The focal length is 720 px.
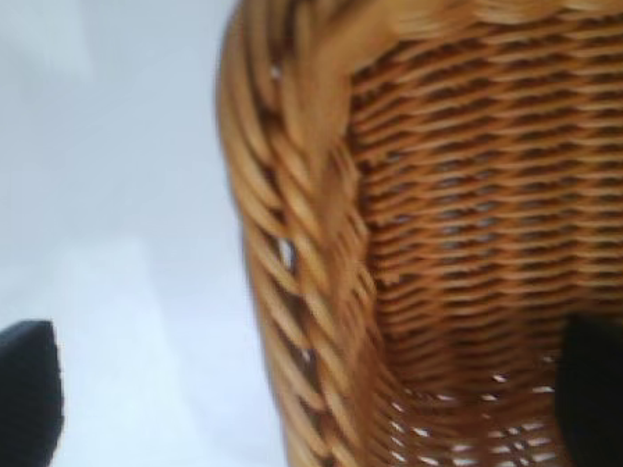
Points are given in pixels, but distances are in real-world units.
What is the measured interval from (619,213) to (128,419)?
175 mm

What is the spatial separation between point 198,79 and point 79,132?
0.038 meters

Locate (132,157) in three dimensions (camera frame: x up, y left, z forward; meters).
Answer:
(0.023, 0.054, 0.218)

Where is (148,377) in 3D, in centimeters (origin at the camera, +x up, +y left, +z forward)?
(-4.9, 5.6, 24.6)

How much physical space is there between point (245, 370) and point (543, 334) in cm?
10.0

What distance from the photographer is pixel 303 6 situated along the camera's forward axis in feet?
0.384

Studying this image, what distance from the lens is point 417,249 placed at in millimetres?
213

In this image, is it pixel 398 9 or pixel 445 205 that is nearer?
pixel 398 9

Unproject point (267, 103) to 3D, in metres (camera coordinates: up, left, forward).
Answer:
(0.021, 0.007, 0.117)

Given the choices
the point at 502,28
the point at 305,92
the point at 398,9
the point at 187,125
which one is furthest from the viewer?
the point at 187,125

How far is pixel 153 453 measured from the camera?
258 millimetres

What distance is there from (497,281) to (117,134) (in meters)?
0.123

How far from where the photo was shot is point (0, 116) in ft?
0.685

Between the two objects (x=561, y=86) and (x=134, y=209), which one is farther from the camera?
(x=134, y=209)

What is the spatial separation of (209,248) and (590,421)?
14.2 centimetres

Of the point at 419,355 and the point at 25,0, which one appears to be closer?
the point at 25,0

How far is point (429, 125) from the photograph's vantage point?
0.644 ft

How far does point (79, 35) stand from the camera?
0.666ft

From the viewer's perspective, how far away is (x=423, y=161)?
20.0cm

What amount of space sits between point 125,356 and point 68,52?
10.1 centimetres

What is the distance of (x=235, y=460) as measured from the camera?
26.3 cm

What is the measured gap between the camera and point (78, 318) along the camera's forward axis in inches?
9.26

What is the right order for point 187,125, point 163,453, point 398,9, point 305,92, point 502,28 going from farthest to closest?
1. point 163,453
2. point 187,125
3. point 502,28
4. point 398,9
5. point 305,92
